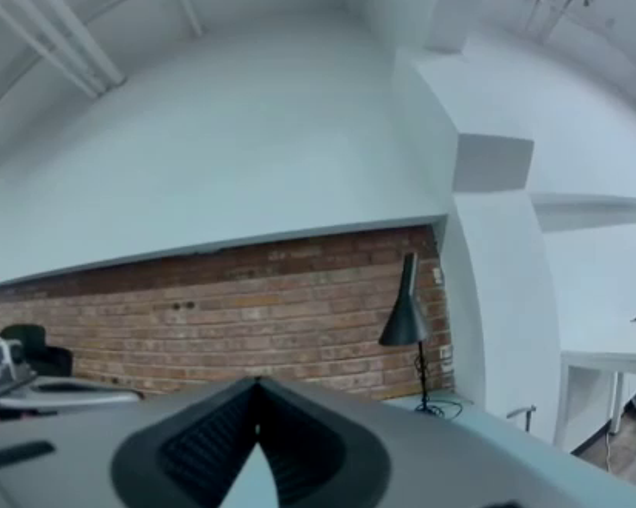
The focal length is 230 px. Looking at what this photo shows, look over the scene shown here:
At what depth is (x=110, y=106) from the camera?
966 mm

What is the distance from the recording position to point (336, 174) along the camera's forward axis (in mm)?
860

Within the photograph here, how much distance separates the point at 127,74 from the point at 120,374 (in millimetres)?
1960

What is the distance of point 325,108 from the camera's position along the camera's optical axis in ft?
3.107

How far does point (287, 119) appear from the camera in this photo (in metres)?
0.923

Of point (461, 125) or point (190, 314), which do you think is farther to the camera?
point (190, 314)

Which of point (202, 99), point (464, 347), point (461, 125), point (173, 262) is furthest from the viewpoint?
point (202, 99)

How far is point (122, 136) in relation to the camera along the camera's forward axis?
2.948 ft

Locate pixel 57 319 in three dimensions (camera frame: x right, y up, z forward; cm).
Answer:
(-142.8, -36.4, 75.2)

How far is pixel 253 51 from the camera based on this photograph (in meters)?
1.062

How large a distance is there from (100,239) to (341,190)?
1.062m

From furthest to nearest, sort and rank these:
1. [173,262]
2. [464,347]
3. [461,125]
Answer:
[173,262], [464,347], [461,125]

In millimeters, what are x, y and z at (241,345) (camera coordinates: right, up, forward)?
(-286, -356, 815)

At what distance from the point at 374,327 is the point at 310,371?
293mm

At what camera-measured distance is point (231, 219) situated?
2.616 feet

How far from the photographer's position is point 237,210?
80.7 centimetres

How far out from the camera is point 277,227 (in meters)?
0.798

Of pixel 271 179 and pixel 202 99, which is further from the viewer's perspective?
pixel 202 99

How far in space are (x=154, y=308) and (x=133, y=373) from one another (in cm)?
32.8

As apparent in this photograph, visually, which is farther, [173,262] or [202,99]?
[202,99]

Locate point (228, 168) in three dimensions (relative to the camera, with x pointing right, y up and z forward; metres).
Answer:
(-0.345, 0.350, 0.852)

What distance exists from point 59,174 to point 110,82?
0.758 m

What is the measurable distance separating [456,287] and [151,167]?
4.495 ft
